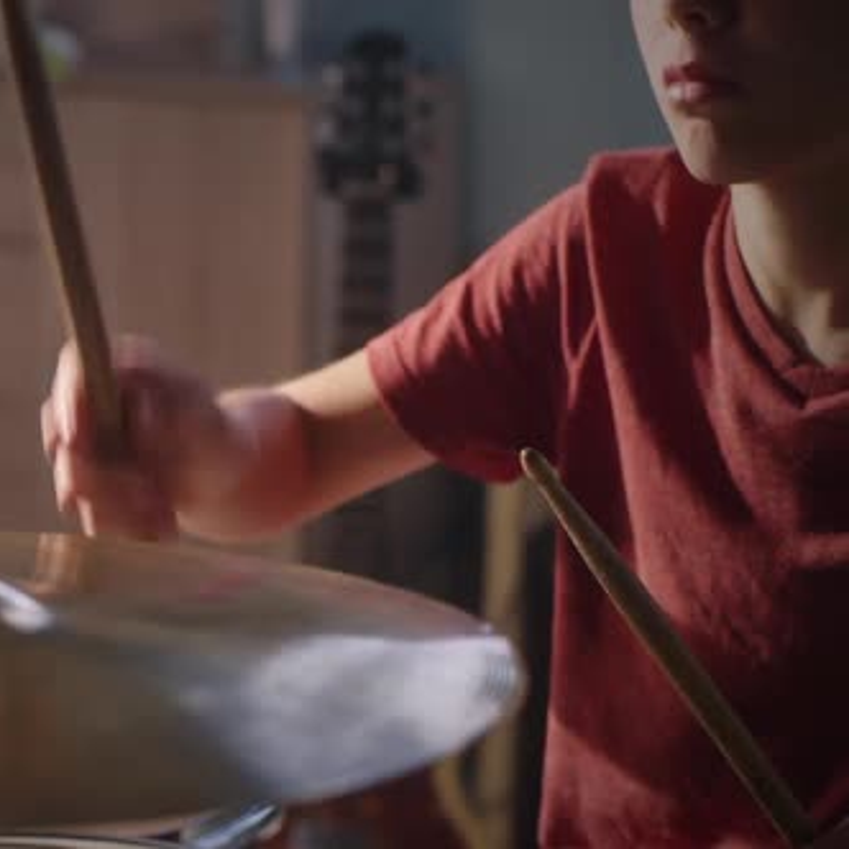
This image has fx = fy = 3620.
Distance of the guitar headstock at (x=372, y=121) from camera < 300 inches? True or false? True
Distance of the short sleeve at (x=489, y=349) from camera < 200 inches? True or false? True
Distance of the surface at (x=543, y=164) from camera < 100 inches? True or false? False
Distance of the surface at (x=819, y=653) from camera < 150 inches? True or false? True
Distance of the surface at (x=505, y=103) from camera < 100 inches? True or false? False
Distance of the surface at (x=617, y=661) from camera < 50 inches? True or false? False
